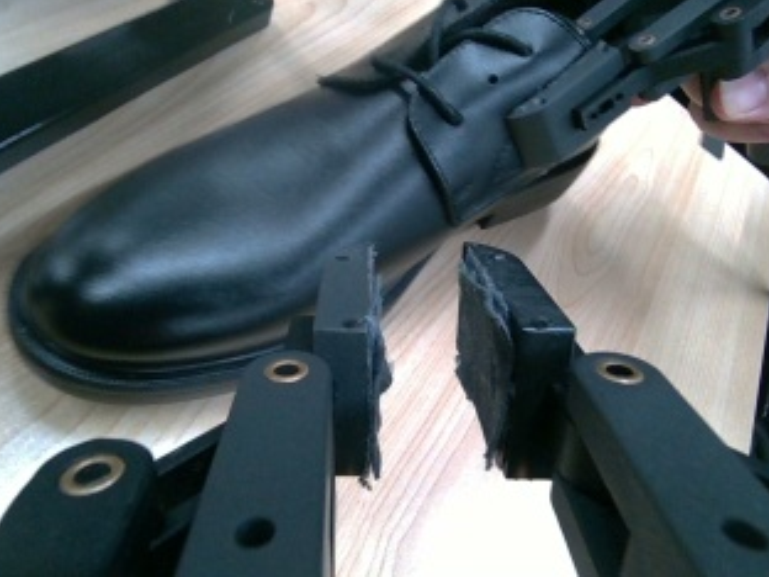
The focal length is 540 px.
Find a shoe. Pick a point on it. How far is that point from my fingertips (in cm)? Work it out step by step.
Where the fingertips would meet: at (413, 311), depth: about 11.2 cm
Shoe: at (166, 284), depth: about 15.6 cm
Forward = object depth - fingertip depth = 15.6 - 11.2 = 4.4 cm
Right of the fingertips: about -6.8 cm
Down from the fingertips: about -0.5 cm
Total distance = sqrt(forward^2 + right^2 + down^2) = sqrt(4.4^2 + (-6.8)^2 + (-0.5)^2) = 8.1 cm
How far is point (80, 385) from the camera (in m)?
0.17
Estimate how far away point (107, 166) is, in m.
0.21
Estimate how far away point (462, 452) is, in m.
0.21
